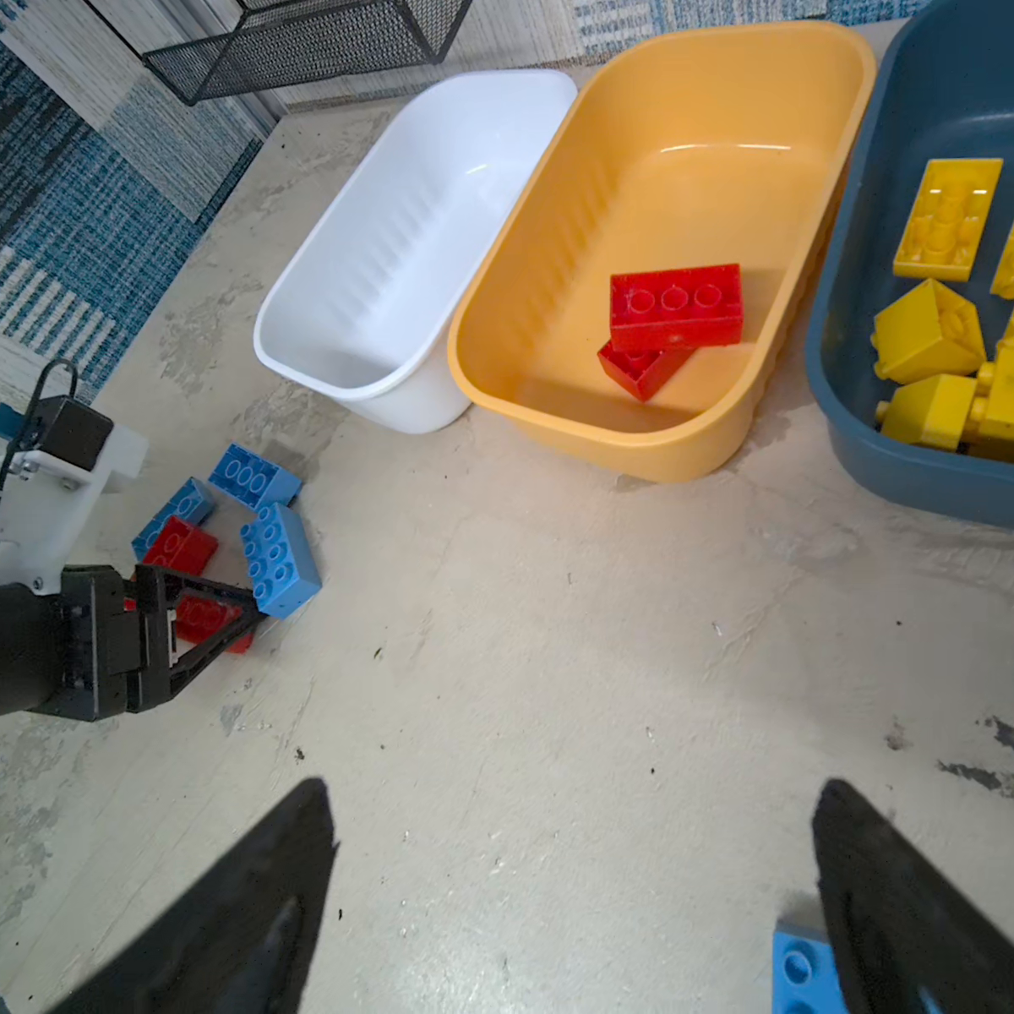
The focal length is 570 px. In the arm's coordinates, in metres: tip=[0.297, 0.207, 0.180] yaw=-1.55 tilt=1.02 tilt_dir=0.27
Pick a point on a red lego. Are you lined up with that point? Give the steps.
Red lego: at (680, 308)
Where the gripper would land if lowered vertically: (716, 833)
Error right in the image ≈ 0.018 m (measured parallel to the ground, though from here the point appears left of the landing spot)
Error up in the image ≈ 0.208 m
Image right, in the arm's axes = (cos(yaw), sin(yaw)) = (cos(-1.55), sin(-1.55)) = (0.021, -1.000)
Image up, in the arm's axes = (-sin(yaw), cos(yaw)) = (1.000, 0.021)
Move = error right × image right + error up × image up = 0.018 × (0.021, -1.000) + 0.208 × (1.000, 0.021) = (0.208, -0.014) m
New position = tip + move = (0.297, 0.207) + (0.208, -0.014) = (0.505, 0.193) m
Distance to move = √(0.208² + (-0.014)²) = 0.208 m
Lined up (within 0.02 m)? 0.208 ≥ 0.02, so no
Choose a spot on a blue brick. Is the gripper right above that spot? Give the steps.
Blue brick: at (286, 582)
Where the gripper would land if lowered vertically: (716, 833)
Error right in the image ≈ -0.234 m
Error up in the image ≈ 0.125 m
Image right, in the arm's axes = (cos(yaw), sin(yaw)) = (cos(-1.55), sin(-1.55)) = (0.021, -1.000)
Image up, in the arm's axes = (-sin(yaw), cos(yaw)) = (1.000, 0.021)
Move = error right × image right + error up × image up = -0.234 × (0.021, -1.000) + 0.125 × (1.000, 0.021) = (0.120, 0.237) m
New position = tip + move = (0.297, 0.207) + (0.120, 0.237) = (0.417, 0.444) m
Distance to move = √(0.120² + 0.237²) = 0.266 m
Lined up (within 0.02 m)? 0.266 ≥ 0.02, so no
